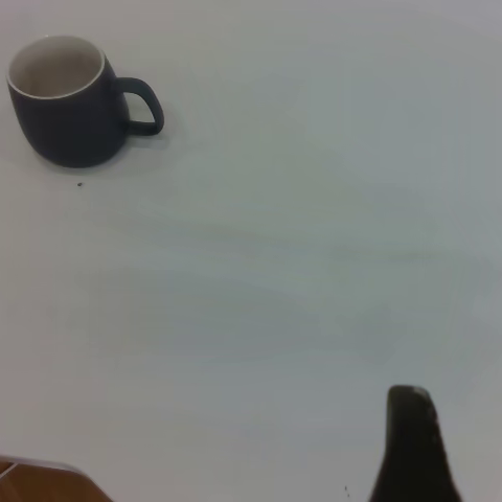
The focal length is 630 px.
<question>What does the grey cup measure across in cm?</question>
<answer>Roughly 9.3 centimetres</answer>
